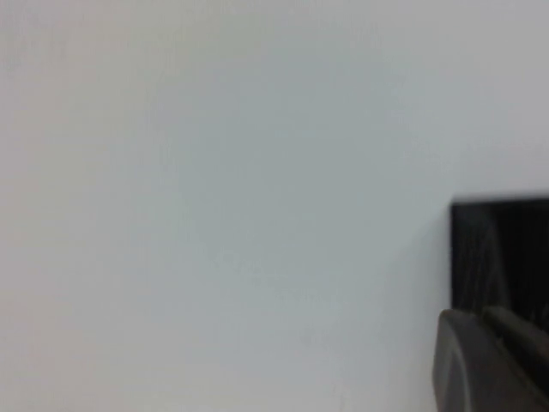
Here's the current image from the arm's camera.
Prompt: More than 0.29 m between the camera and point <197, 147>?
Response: yes

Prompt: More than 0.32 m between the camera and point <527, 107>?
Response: yes

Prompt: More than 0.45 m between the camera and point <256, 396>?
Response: yes

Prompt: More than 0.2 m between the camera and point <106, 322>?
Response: yes

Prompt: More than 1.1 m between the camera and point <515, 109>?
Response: no

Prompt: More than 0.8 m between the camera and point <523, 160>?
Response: no

